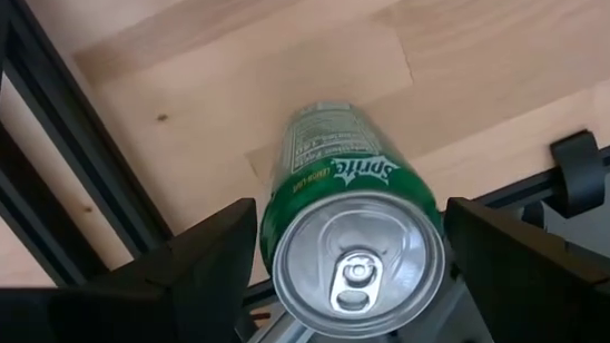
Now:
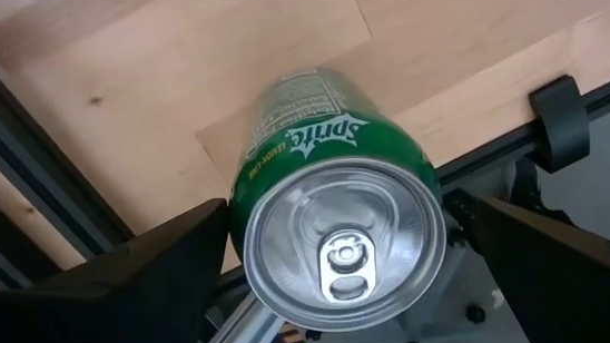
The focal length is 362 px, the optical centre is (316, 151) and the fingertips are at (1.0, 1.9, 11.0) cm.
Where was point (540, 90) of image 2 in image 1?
[560, 142]
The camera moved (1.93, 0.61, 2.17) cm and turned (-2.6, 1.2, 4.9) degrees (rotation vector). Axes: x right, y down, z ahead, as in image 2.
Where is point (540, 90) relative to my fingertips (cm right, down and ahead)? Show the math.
Same point in image 1: (560, 142)
Lens distortion: small, but there's too little parallax to triangulate reliably
Depth ≈ 21.2 cm
Right of the camera = (x - centre x) × depth / focal length = (540 - 316) × 21.2 / 362 = 13.1 cm
Down from the camera = (y - centre y) × depth / focal length = (90 - 151) × 21.2 / 362 = -3.6 cm
From the fingertips = (right, down, depth) - fingertips = (13.1, -3.6, 21.2) - (1.0, 1.9, 11.0) = (12.1, -5.5, 10.2) cm
Between the fingers? no
